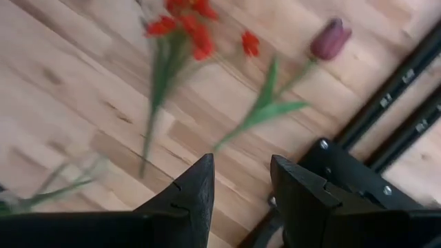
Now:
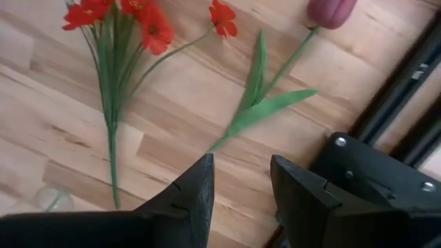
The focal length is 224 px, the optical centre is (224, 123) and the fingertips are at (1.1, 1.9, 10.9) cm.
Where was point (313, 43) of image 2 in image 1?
[313, 69]
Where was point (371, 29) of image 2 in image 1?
[354, 65]
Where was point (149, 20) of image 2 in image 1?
[198, 37]
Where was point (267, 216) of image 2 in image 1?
[261, 201]
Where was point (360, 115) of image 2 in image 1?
[342, 128]
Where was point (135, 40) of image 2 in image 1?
[184, 49]
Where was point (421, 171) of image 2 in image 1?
[383, 178]
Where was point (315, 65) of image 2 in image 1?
[312, 85]
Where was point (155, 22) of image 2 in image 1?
[202, 39]
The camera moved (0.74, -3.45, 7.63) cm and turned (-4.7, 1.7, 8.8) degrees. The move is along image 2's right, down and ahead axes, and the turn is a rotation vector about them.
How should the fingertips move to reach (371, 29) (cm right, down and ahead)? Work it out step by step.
In image 1: (354, 65)
Lens distortion: small
With the camera's turn undone = (354, 65) rotated by (4.7, -1.7, -8.8) degrees = (337, 27)
Disparity in x = 337 − 371 = -34 px
Pixels from centre = 337 − 224 = 113 px
Depth = (focal length × move right − pixels from centre × move ahead) ÷ disparity = (224 × 0.74 − 113 × 7.63) ÷ (-34) = (165.76 − 862.19) ÷ (-34) = -696.43 ÷ (-34) = 20.5 cm
Right of the camera ≈ 13.6 cm
Down from the camera ≈ -8.8 cm
Offset = (right, down, depth) − fingertips = (13.6, -8.8, 20.5) − (1.1, 1.9, 10.9) = (12.5, -10.7, 9.6) cm
Between the fingers? no
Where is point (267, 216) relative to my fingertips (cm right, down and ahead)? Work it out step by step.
In image 1: (261, 201)
Lens distortion: small
With the camera's turn undone = (261, 201) rotated by (4.7, -1.7, -8.8) degrees = (263, 175)
Disparity in y = 175 − 216 = -41 px
Pixels from centre = 175 − 123 = 52 px
Depth = (focal length × move down − pixels from centre × move ahead) ÷ disparity = (224 × (-3.45) − 52 × 7.63) ÷ (-41) = (-772.8 − 396.76) ÷ (-41) = -1169.56 ÷ (-41) = 28.5 cm
Right of the camera = (x − centre x) × depth ÷ focal length = (267 − 224) × 28.5 ÷ 224 = 5.5 cm
Down from the camera = (y − centre y) × depth ÷ focal length = (216 − 123) × 28.5 ÷ 224 = 11.8 cm
Offset = (right, down, depth) − fingertips = (5.5, 11.8, 28.5) − (1.1, 1.9, 10.9) = (4.4, 9.9, 17.6) cm
Between the fingers? no
